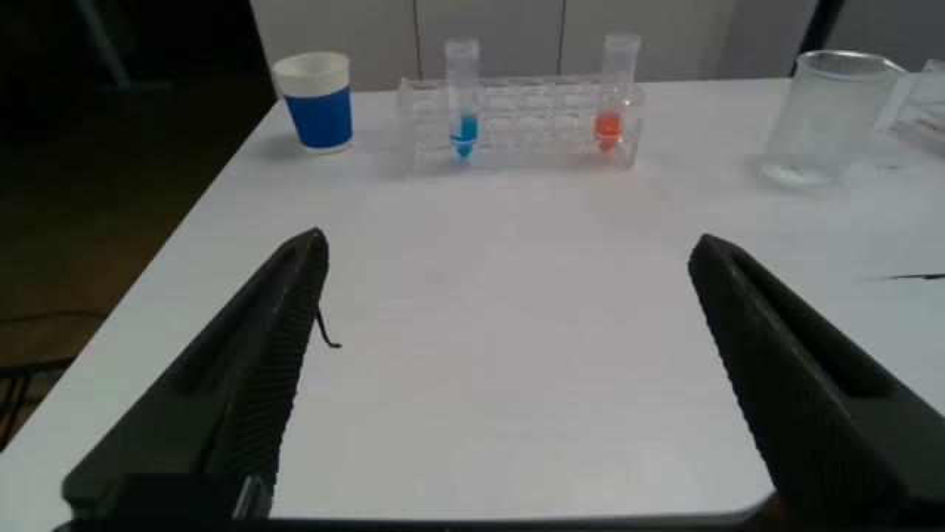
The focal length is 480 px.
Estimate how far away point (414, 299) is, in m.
0.351
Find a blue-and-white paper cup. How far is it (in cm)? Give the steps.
Position in the image: (316, 123)
Edge pixels: (310, 54), (316, 152)
Span in the image = √((316 - 310)² + (152 - 54)²) = 98 px
Real span ≈ 10.6 cm
Distance from the camera = focal length × real span / span in the image = 480 × 10.6 / 98 = 51.9 cm
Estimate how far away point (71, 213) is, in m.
1.848
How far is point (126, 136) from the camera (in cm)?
235.0
